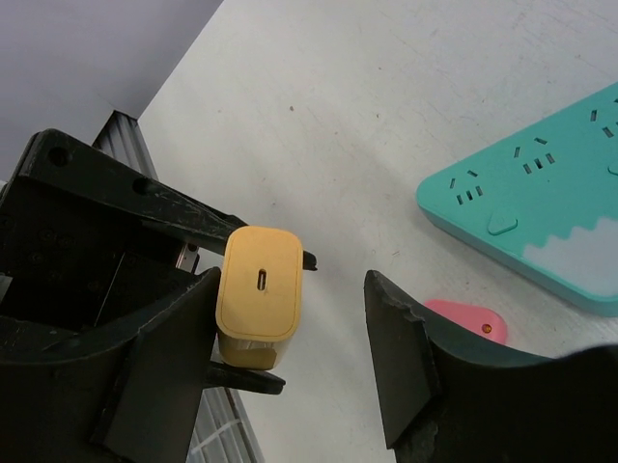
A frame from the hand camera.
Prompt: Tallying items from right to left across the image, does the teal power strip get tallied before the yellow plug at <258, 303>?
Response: yes

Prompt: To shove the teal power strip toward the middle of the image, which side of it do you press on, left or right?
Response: right

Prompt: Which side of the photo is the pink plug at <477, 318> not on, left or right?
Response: left

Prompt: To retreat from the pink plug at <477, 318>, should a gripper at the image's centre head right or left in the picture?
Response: left

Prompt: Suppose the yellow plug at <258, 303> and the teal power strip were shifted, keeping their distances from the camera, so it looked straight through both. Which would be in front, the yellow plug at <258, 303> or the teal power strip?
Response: the yellow plug

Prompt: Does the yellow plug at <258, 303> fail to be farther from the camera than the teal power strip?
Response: yes

